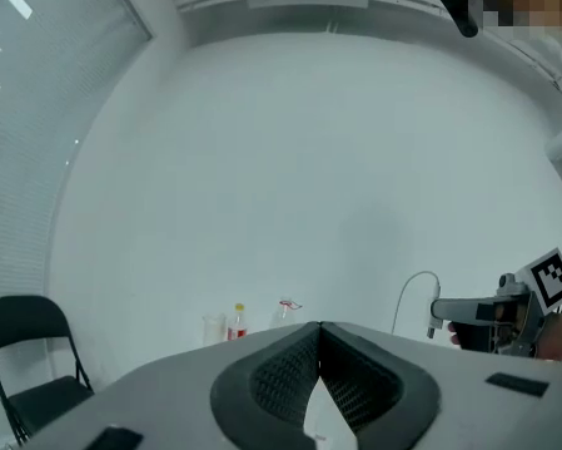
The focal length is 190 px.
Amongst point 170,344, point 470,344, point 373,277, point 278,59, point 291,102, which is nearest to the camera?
point 470,344

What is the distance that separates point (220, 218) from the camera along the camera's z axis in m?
0.745

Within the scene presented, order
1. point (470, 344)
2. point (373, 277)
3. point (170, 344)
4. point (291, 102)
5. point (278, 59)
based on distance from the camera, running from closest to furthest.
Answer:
point (470, 344)
point (373, 277)
point (170, 344)
point (291, 102)
point (278, 59)

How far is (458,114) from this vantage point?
63.4cm

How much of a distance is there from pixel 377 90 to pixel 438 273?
89.6cm

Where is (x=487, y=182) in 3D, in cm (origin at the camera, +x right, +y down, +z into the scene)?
(91.9, -20.8, 53.8)

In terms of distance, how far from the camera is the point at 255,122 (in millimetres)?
826

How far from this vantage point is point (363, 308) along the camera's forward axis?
56.5 cm

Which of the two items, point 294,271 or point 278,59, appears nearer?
point 294,271

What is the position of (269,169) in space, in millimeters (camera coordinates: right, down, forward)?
(-48, -221, 751)

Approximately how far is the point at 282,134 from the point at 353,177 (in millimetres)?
360

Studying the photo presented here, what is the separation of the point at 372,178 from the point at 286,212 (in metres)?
0.356

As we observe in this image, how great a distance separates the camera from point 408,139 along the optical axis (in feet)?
2.165

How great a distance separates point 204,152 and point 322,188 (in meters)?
0.568

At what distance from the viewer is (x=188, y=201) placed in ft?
2.616

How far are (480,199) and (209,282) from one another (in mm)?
1172

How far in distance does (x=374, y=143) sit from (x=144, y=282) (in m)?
1.157

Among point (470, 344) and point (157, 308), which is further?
point (157, 308)

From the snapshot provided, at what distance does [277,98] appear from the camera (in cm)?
84.1

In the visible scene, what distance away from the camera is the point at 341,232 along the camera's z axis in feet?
2.092

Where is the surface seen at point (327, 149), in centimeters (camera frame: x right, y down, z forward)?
(18.0, -30.8, 72.1)

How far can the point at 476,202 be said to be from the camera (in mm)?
538

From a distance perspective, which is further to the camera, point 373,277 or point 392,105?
point 392,105
